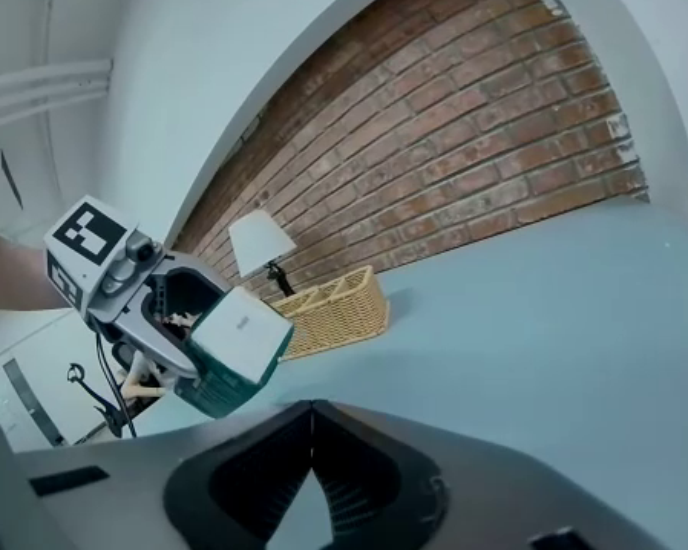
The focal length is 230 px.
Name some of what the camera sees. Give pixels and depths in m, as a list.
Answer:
- held packet (229, 353): 0.170 m

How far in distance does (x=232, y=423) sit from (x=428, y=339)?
0.918 ft

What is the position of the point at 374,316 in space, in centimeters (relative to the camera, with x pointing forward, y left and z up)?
(37.1, -5.0, -6.6)

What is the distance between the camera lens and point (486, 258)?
17.84 inches

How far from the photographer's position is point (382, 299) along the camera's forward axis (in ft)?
1.421

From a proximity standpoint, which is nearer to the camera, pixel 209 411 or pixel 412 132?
pixel 209 411

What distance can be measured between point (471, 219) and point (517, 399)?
0.505 meters

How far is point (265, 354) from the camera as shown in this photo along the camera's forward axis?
0.618 ft

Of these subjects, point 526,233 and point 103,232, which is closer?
point 103,232

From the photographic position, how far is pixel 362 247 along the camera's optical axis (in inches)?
29.53

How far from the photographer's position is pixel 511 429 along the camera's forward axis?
0.136 m

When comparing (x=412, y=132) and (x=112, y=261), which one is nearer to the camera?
(x=112, y=261)

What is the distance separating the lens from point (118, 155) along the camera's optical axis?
1.173 m

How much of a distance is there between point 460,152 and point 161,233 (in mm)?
1574

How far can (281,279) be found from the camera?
77.7 centimetres

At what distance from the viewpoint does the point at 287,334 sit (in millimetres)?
215

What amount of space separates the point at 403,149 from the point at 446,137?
11.2 cm

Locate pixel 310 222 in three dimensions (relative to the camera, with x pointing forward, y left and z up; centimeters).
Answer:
(81.2, 11.7, 18.6)
